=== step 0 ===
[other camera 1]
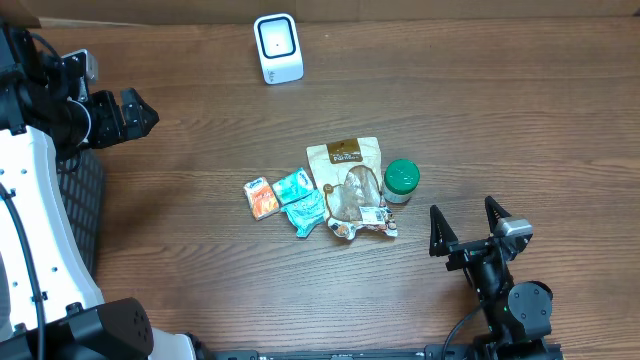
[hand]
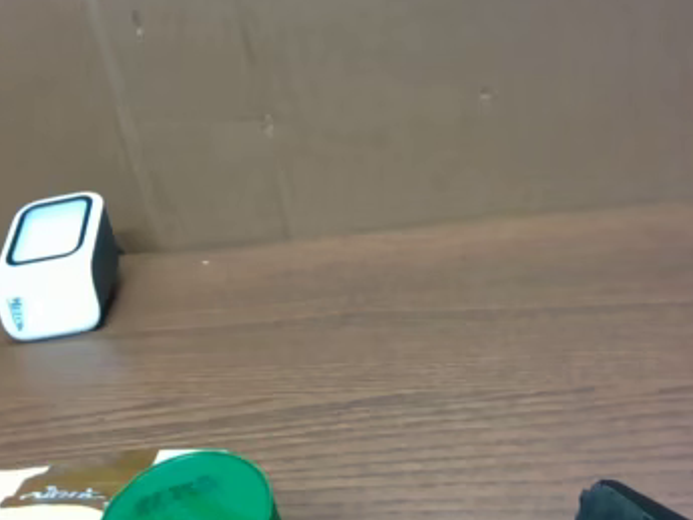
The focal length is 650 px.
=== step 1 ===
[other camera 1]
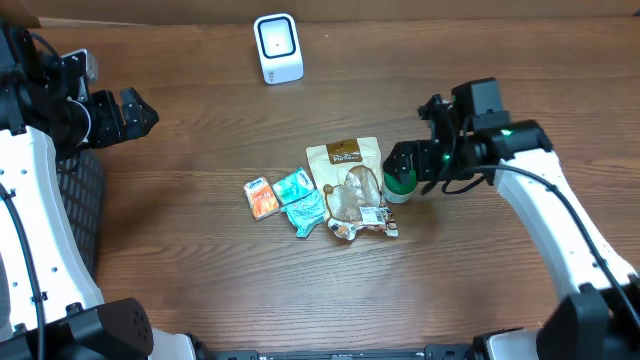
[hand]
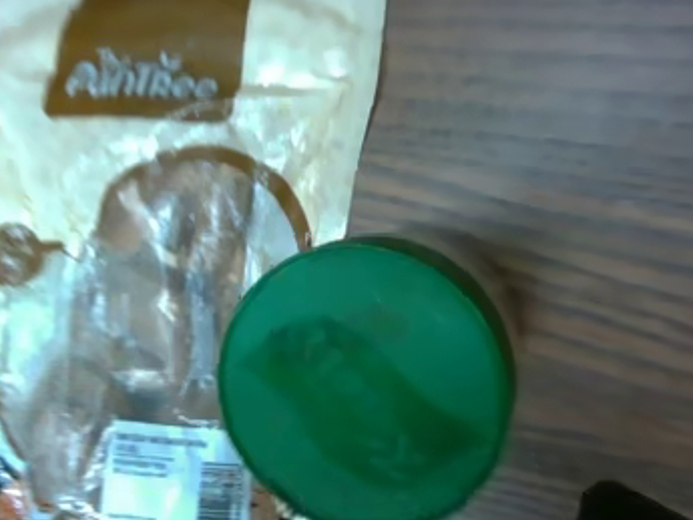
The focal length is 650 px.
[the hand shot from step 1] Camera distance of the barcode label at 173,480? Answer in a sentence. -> In camera coordinates, the barcode label at 173,480 has a depth of 21.3 cm.
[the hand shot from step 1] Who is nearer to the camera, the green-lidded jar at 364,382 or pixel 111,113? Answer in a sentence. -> Of the green-lidded jar at 364,382 and pixel 111,113, the shallower in depth is the green-lidded jar at 364,382.
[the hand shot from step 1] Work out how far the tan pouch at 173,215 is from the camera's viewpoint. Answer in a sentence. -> Measured from the camera, the tan pouch at 173,215 is 21.3 cm away.
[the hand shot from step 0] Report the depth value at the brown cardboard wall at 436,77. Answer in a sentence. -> The range from the camera to the brown cardboard wall at 436,77 is 58.5 cm.
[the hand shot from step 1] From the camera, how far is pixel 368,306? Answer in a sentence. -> The range from the camera to pixel 368,306 is 13.9 cm.
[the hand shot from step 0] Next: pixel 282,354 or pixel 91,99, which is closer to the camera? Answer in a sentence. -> When pixel 282,354 and pixel 91,99 are compared by distance to the camera, the closer is pixel 282,354.
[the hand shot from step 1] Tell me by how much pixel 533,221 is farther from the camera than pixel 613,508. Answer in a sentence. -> The extra depth of pixel 533,221 over pixel 613,508 is 12.2 cm.
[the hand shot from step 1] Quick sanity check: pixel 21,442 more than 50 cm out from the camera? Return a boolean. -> False
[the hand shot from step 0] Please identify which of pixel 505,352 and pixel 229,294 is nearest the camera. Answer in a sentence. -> Of pixel 505,352 and pixel 229,294, the one in front from the camera's view is pixel 505,352.
